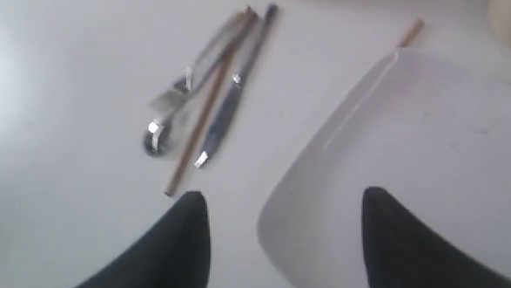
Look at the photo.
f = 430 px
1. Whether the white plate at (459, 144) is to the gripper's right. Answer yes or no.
Yes.
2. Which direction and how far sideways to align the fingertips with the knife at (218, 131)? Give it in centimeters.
Maybe 5.6 cm left.
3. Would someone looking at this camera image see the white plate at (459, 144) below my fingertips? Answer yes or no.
No.
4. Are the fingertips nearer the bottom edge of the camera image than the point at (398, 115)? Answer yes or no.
Yes.
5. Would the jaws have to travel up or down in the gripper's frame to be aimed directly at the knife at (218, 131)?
You'd move down.
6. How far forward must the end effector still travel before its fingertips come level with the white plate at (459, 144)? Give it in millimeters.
Close to 235 mm.
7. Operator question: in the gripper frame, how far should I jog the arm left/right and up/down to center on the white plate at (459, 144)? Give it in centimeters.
You'd move 16.0 cm right and 8.9 cm down.
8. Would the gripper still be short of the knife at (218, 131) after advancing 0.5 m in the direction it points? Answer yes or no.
No.
